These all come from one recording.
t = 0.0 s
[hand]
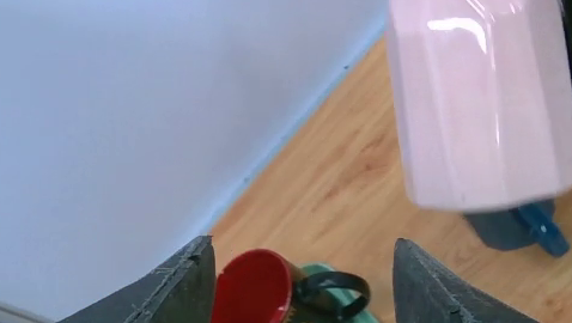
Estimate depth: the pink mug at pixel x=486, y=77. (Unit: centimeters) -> Somewhere near 21.2 cm.
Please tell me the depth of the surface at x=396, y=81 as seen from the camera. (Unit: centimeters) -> Depth: 24.4 cm.
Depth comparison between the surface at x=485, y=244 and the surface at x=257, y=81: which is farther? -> Farther: the surface at x=257, y=81
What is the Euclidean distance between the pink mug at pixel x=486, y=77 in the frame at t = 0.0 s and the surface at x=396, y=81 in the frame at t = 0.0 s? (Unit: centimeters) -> About 4.4 cm, straight-line.
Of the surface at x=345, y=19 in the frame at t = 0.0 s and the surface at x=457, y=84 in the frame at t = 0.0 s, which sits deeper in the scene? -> The surface at x=345, y=19 in the frame at t = 0.0 s is farther.
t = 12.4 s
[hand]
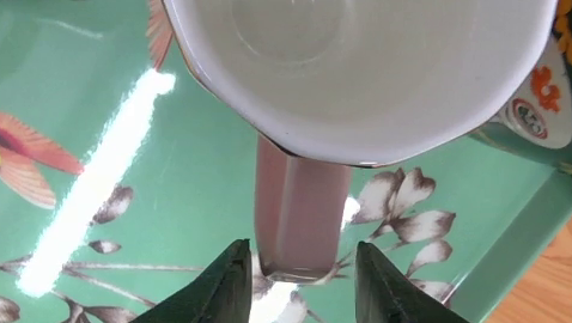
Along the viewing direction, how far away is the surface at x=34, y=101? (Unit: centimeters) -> About 20.0 cm from the camera.
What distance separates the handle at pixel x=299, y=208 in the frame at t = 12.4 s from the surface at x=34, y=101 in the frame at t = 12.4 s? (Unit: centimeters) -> Straight line: 13.0 cm.
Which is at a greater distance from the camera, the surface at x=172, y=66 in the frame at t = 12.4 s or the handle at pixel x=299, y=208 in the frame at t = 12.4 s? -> It would be the surface at x=172, y=66 in the frame at t = 12.4 s.
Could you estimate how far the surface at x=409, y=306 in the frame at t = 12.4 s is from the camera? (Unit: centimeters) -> Close to 9.3 cm.
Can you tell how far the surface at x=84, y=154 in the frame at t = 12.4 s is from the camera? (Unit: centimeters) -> It's about 20.6 cm away.
